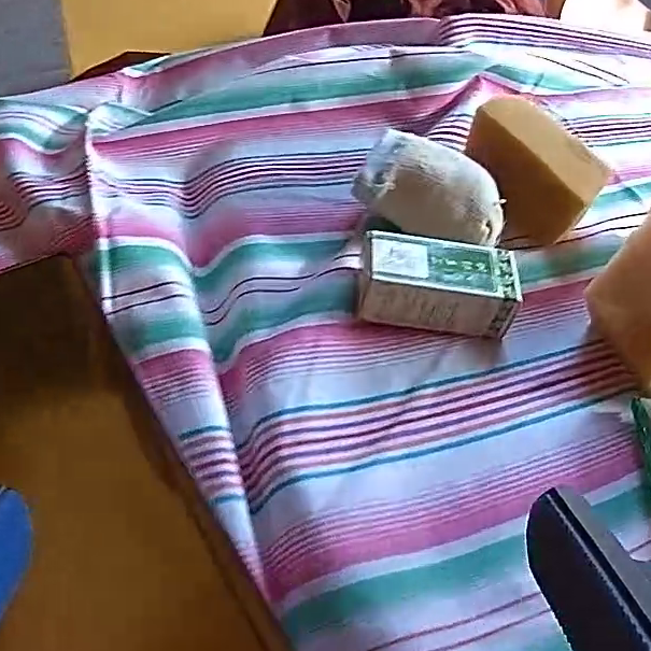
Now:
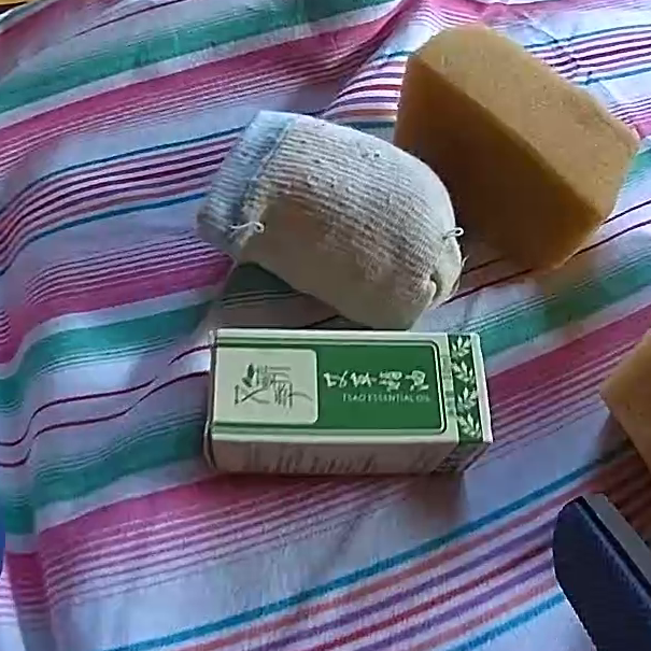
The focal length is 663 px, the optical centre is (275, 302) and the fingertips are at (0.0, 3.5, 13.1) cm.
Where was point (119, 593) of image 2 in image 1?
[301, 376]
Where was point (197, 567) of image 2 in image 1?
[348, 368]
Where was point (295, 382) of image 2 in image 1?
[415, 258]
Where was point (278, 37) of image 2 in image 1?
[386, 96]
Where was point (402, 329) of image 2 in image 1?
[472, 245]
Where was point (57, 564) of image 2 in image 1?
[257, 362]
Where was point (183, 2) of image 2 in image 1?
[322, 65]
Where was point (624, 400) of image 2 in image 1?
[598, 294]
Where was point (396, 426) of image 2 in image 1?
[470, 286]
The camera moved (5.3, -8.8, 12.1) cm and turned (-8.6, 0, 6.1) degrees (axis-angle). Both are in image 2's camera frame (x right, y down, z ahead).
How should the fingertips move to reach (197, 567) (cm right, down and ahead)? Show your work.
Match in image 1: (348, 368)
Lens distortion: large, but it has little effect on this depth
Without the rotation = (348, 368) rotated by (8.6, 0, -6.1) degrees = (349, 260)
Parallax in y = 260 - 567 = -307 px
Pixels from centre = 260 - 302 = -42 px
Depth = (focal length * move down - pixels from centre * move ahead) / parallax = (663 * (-8.8) - (-42) * 12.1) / (-307) = (-5834.4 - (-508.2)) / (-307) = -5326.2 / (-307) = 17.3 cm
Right of the camera ≈ -2.2 cm
Down from the camera ≈ 7.4 cm
From the fingertips = (right, down, depth) - fingertips = (-2.2, 7.4, 17.3) - (0.0, 3.5, 13.1) = (-2.2, 3.9, 4.2) cm
Would closing now pinch that exact spot? no
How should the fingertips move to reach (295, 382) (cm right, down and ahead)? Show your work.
Match in image 1: (415, 258)
Lens distortion: small
Without the rotation = (415, 258) rotated by (8.6, 0, -6.1) degrees = (407, 141)
Parallax in y = 141 - 382 = -241 px
Pixels from centre = 141 - 302 = -161 px
Depth = (focal length * move down - pixels from centre * move ahead) / parallax = (663 * (-8.8) - (-161) * 12.1) / (-241) = (-5834.4 - (-1948.1)) / (-241) = -3886.3 / (-241) = 16.1 cm
Right of the camera = (x - centre x) * depth / focal length = (295 - 275) * 16.1 / 663 = 0.5 cm
Down from the camera = (y - centre y) * depth / focal length = (382 - 302) * 16.1 / 663 = 1.9 cm
From the fingertips = (right, down, depth) - fingertips = (0.5, 1.9, 16.1) - (0.0, 3.5, 13.1) = (0.5, -1.6, 3.0) cm
Would closing now pinch that exact spot? no
